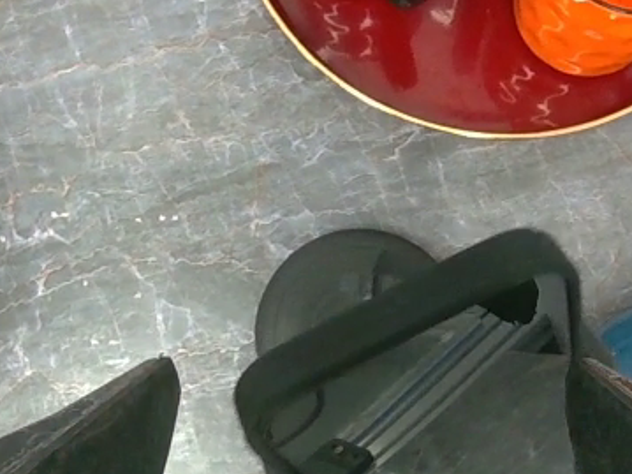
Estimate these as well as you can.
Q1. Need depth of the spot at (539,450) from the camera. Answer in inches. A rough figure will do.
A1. 8

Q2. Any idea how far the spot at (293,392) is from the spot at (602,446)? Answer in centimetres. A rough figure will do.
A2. 6

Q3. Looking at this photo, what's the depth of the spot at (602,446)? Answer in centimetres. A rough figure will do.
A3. 12

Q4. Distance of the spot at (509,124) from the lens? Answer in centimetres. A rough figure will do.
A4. 38

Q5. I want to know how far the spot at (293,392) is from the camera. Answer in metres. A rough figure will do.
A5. 0.13

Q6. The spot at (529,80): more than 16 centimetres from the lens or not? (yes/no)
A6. yes

